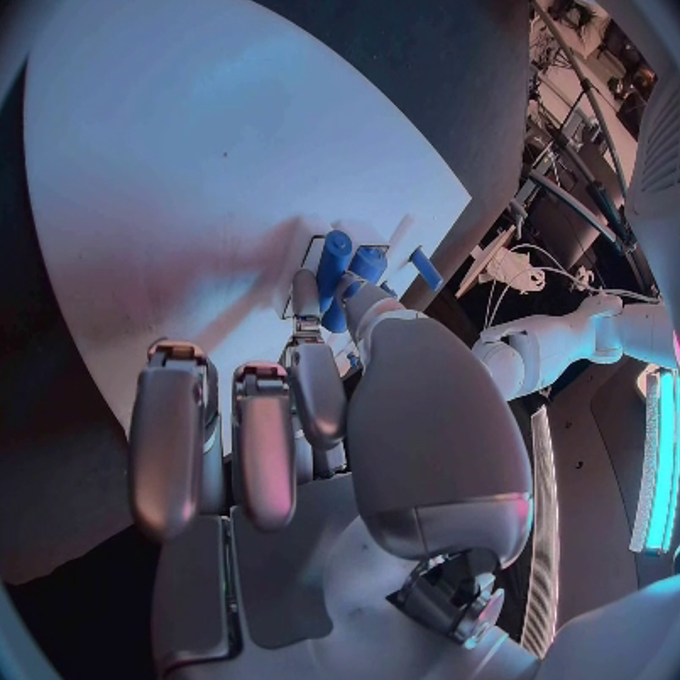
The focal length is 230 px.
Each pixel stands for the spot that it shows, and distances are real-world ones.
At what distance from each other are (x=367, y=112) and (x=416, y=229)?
149mm

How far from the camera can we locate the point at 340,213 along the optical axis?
134 mm

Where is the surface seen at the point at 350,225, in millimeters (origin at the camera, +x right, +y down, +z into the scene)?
(7, -63, 148)

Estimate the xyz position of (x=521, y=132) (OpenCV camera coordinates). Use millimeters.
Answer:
(274, -255, 223)

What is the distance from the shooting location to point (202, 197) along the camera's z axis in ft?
0.235

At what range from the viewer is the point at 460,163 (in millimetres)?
187

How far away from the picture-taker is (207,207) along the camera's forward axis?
0.076 metres

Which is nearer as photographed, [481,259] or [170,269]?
[170,269]

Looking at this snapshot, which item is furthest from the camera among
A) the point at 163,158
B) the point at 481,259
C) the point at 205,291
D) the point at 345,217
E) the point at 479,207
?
the point at 481,259

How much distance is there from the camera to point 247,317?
143mm

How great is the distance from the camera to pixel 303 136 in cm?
8.2

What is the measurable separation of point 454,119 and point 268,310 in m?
0.185

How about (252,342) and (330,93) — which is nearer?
(330,93)

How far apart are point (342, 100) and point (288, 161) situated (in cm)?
3.3

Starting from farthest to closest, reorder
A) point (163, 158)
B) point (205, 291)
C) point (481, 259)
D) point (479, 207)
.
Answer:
1. point (481, 259)
2. point (479, 207)
3. point (205, 291)
4. point (163, 158)

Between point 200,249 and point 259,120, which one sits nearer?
point 259,120

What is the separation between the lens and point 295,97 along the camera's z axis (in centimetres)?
6.7

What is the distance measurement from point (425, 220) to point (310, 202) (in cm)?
16.1

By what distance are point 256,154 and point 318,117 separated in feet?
0.098

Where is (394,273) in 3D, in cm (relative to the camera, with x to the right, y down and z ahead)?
(6.4, -6.3, 25.7)

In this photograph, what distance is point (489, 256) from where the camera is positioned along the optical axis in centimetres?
131.3

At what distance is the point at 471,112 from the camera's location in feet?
0.447

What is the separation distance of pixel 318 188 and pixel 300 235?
2.5cm
